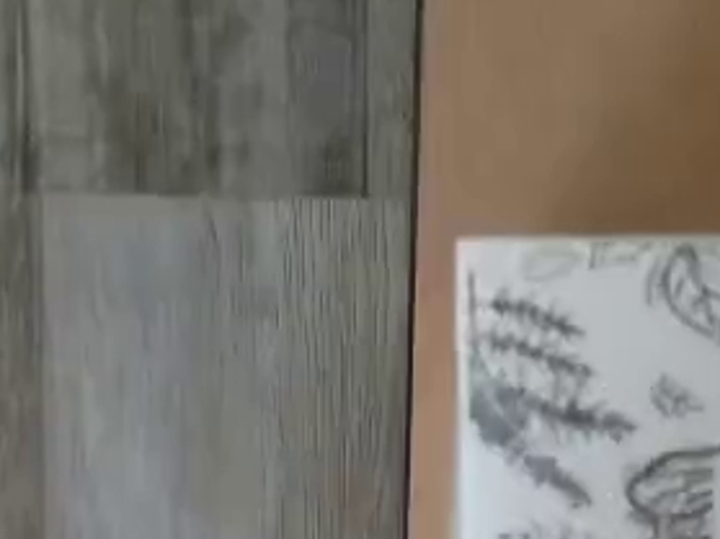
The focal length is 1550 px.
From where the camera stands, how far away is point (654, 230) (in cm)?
32.9

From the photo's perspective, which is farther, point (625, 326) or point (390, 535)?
point (390, 535)

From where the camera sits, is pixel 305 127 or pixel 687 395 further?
pixel 305 127

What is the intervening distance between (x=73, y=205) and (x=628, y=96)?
15.5 cm

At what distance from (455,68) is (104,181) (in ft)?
0.386

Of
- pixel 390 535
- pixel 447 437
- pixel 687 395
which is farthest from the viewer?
pixel 390 535

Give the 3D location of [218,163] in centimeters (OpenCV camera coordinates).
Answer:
(-3.6, -2.7, 41.2)

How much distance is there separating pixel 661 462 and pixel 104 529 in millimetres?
284

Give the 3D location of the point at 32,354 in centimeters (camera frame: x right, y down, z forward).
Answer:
(-8.3, 2.2, 41.3)

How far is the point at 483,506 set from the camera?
149 millimetres

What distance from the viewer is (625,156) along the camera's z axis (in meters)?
0.330

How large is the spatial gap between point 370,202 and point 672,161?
10.2 centimetres

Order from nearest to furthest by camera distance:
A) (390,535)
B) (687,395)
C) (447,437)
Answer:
(687,395), (447,437), (390,535)

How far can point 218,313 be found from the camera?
1.346 feet

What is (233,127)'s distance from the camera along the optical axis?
0.412m

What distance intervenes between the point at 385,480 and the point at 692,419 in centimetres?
26.4

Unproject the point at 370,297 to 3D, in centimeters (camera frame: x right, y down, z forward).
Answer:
(0.3, 0.7, 40.8)

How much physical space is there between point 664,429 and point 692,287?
0.046 ft

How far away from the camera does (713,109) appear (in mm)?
328

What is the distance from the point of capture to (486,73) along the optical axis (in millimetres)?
334

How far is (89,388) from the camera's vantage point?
411mm

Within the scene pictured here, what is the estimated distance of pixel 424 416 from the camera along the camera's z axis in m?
0.332

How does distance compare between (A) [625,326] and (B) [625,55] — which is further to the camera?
(B) [625,55]
